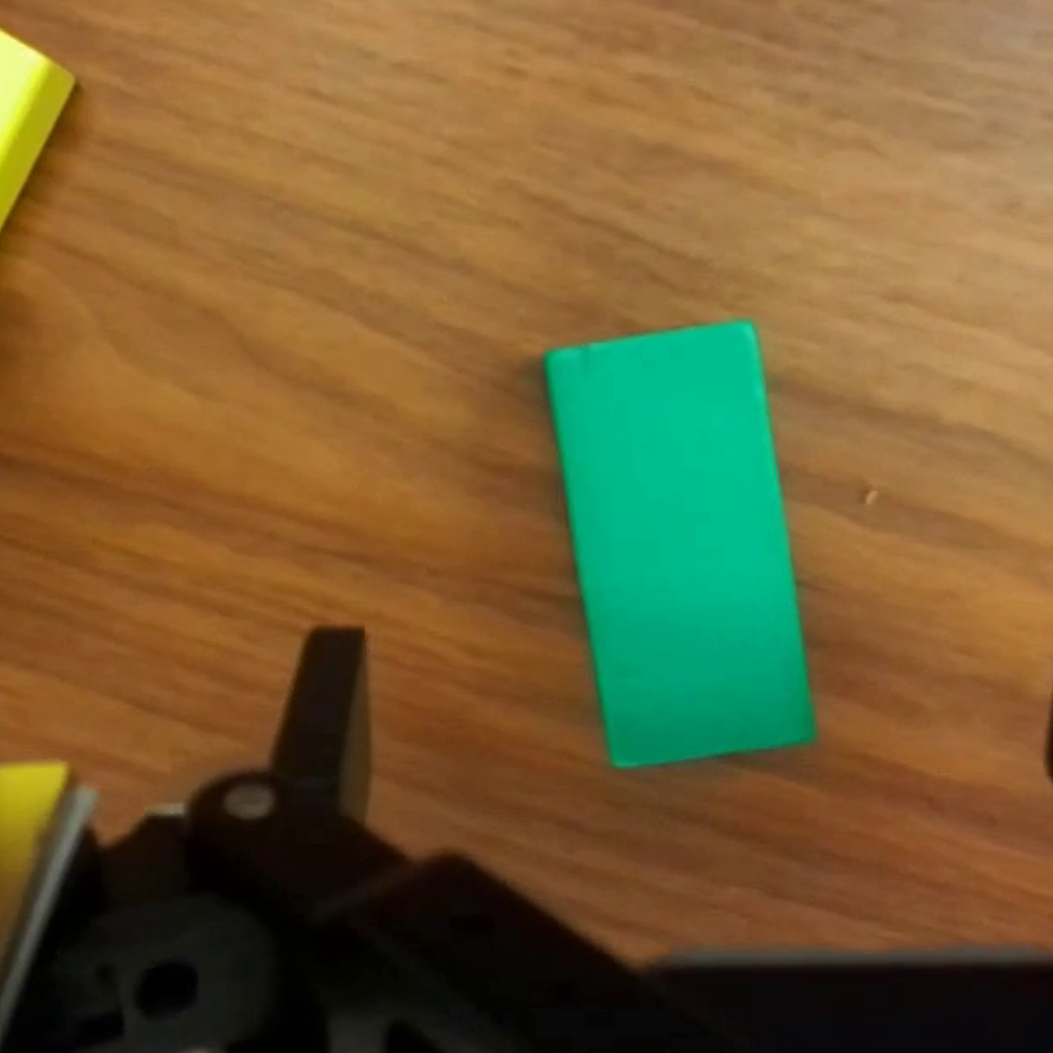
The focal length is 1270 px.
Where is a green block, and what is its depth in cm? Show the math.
Pixel: (676, 510)
Edges: (649, 336), (714, 755)
Size in the image = √((714 − 649)² + (755 − 336)²) = 424 px
Real size ≈ 5.7 cm
Distance = focal length × real size / size in the image = 1270 × 5.7 / 424 = 17.1 cm
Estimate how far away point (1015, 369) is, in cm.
19.8
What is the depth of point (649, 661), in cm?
17.1
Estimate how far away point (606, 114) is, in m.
0.196
